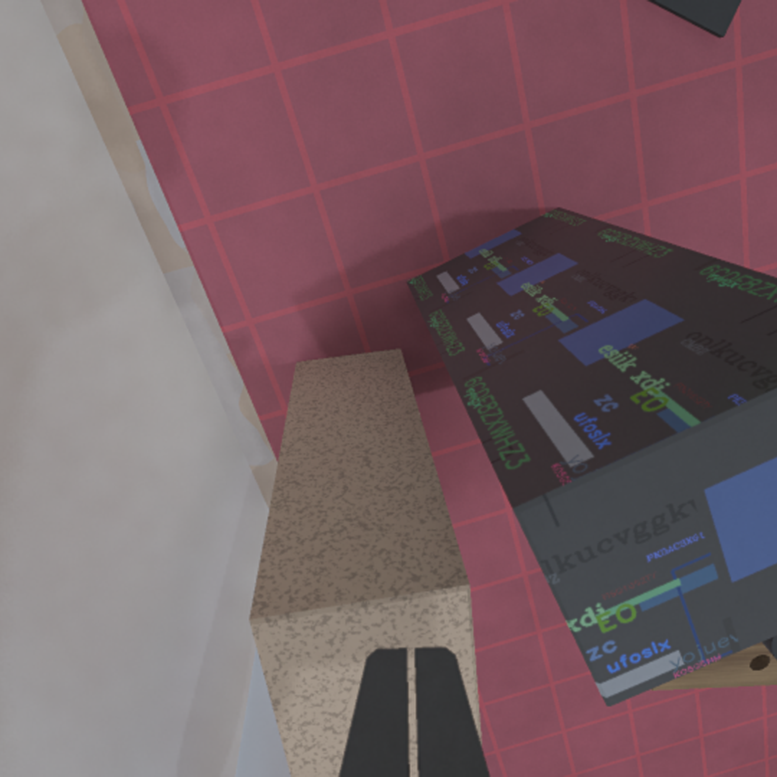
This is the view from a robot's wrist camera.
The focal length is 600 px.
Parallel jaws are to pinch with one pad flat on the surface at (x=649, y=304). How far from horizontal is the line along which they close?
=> about 0°
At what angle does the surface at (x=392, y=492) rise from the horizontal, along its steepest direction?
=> about 90°
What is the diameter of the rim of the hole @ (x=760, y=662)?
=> about 1.2 cm
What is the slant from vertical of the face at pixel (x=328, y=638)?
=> about 90°
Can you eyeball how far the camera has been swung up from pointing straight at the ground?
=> about 23°
